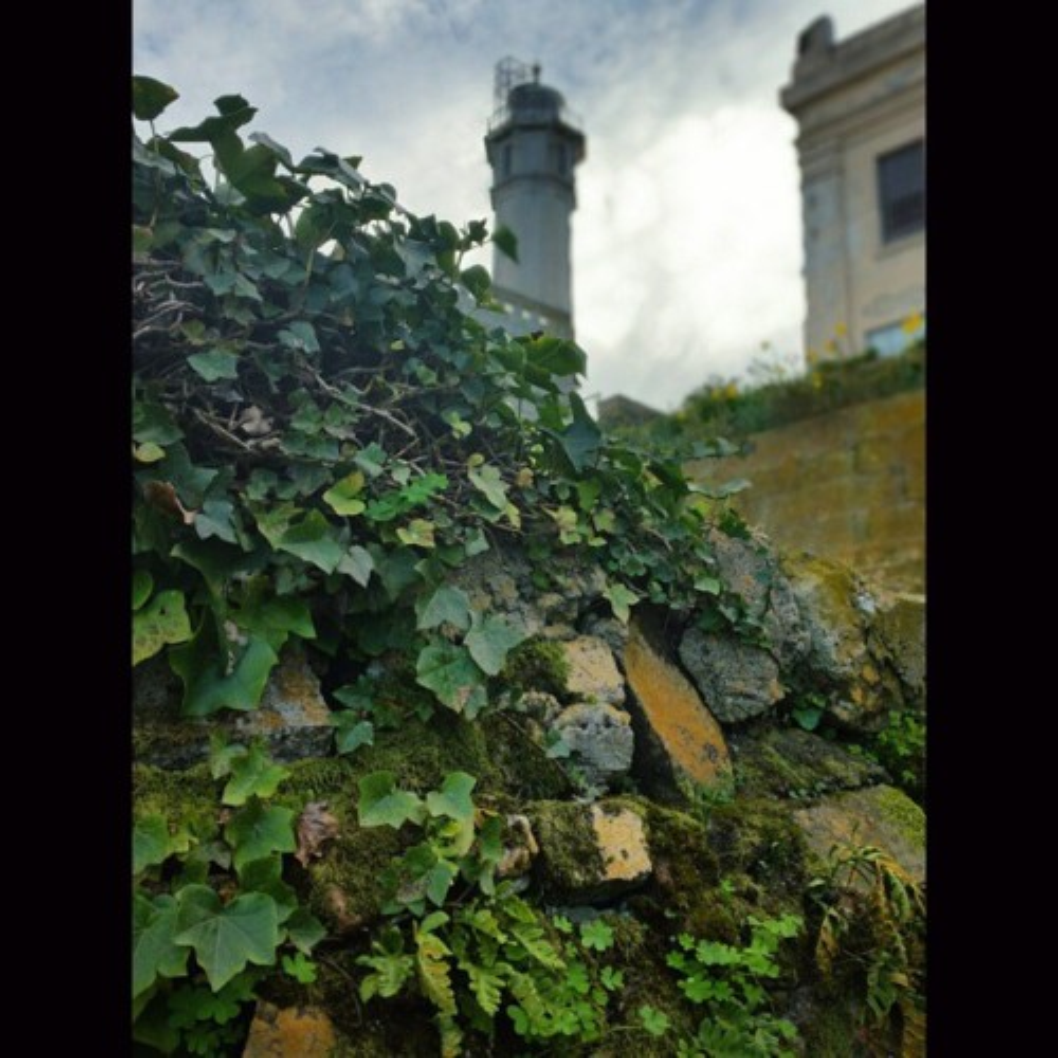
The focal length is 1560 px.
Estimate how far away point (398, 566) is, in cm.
161.7
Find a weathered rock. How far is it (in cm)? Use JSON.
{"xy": [267, 722], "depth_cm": 153.2}
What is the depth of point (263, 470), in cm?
159.0
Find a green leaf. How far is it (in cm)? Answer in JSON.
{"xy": [219, 676], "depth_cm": 147.3}
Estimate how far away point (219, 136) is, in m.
1.476
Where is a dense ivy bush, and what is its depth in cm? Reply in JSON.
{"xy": [350, 426], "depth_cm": 164.1}
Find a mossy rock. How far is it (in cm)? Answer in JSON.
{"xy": [796, 764], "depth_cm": 194.4}
